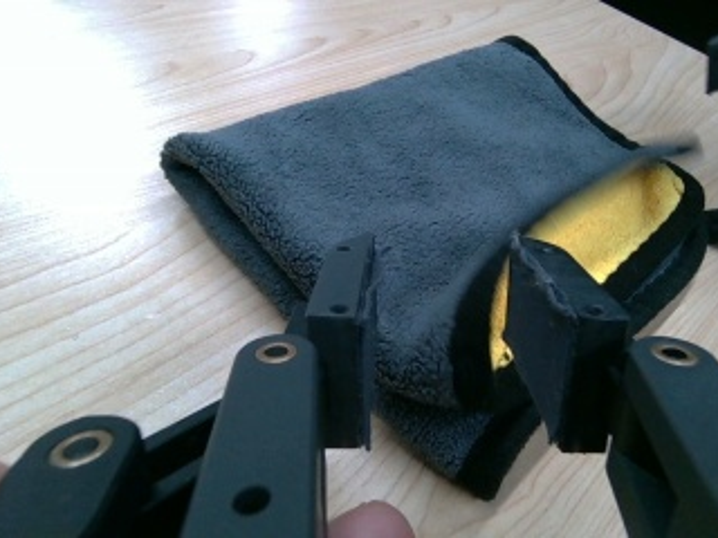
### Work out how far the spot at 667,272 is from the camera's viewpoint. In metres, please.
Roughly 0.188 metres.

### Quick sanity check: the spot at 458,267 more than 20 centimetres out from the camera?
No.

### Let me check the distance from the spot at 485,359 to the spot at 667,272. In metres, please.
Roughly 0.116 metres.

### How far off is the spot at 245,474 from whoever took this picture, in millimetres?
Roughly 51 millimetres.

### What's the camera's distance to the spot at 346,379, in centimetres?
Roughly 7.7 centimetres.

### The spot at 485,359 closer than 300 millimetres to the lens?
Yes.

